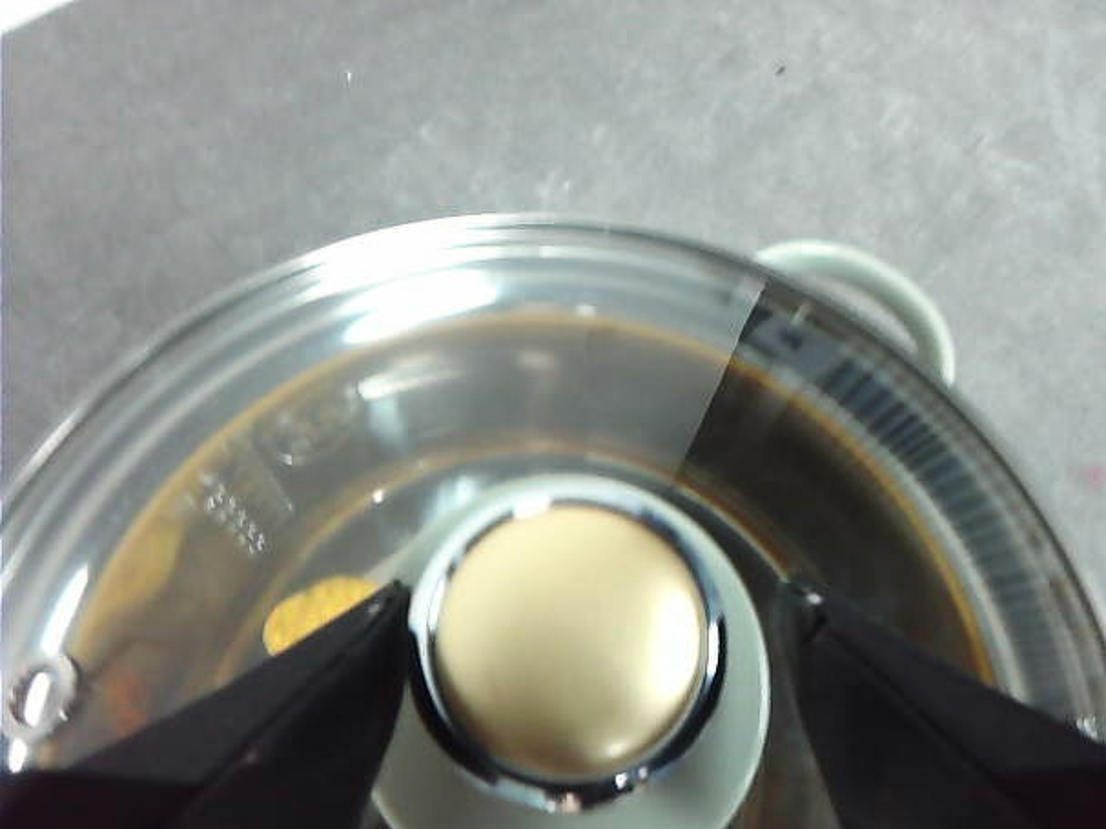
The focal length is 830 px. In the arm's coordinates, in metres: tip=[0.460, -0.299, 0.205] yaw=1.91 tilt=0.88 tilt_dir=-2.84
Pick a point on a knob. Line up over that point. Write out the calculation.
Knob: at (569, 638)
Spot straight below the gripper: (596, 605)
Offset right in the picture ~ -0.004 m
Offset up in the picture ~ -0.009 m
Picture right, in the arm's axes = (cos(yaw), sin(yaw)) = (cos(1.91), sin(1.91)) = (-0.333, 0.943)
Picture up, in the arm's axes = (-sin(yaw), cos(yaw)) = (-0.943, -0.333)
Move = offset right * picture right + offset up * picture up = -0.004 * (-0.333, 0.943) + (-0.009) * (-0.943, -0.333) = (0.010, -0.001) m
New position = tip + move = (0.460, -0.299) + (0.010, -0.001) = (0.470, -0.300) m
Distance to move = sqrt(0.010**2 + (-0.001)**2) = 0.010 m
Lined up already (within 0.02 m)? 0.010 < 0.02, so yes
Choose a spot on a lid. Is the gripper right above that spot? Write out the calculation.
Lid: at (549, 348)
Spot straight below the gripper: (596, 605)
Offset right in the picture ~ -0.010 m
Offset up in the picture ~ 0.093 m
Picture right, in the arm's axes = (cos(yaw), sin(yaw)) = (cos(1.91), sin(1.91)) = (-0.333, 0.943)
Picture up, in the arm's axes = (-sin(yaw), cos(yaw)) = (-0.943, -0.333)
Move = offset right * picture right + offset up * picture up = -0.010 * (-0.333, 0.943) + 0.093 * (-0.943, -0.333) = (-0.084, -0.040) m
New position = tip + move = (0.460, -0.299) + (-0.084, -0.040) = (0.376, -0.339) m
Distance to move = sqrt((-0.084)**2 + (-0.040)**2) = 0.093 m
Lined up (within 0.02 m)? 0.093 >= 0.02, so no
